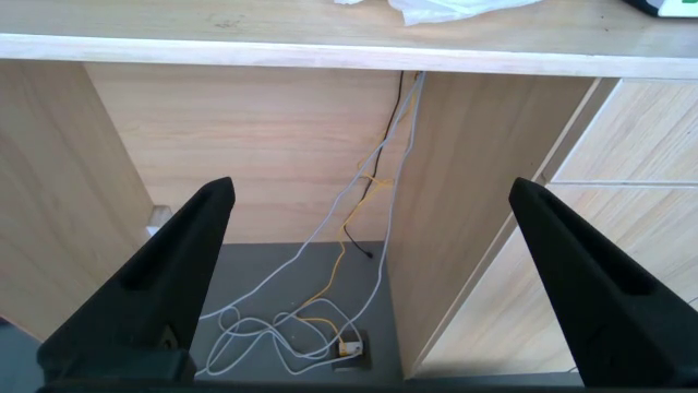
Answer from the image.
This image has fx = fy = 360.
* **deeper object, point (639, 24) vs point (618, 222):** Point (618, 222).
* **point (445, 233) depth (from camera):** 28.1 inches.
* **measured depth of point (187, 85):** 33.3 inches.
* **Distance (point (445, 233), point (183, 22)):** 22.8 inches.
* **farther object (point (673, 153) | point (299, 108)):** Point (299, 108).
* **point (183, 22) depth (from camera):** 10.1 inches.
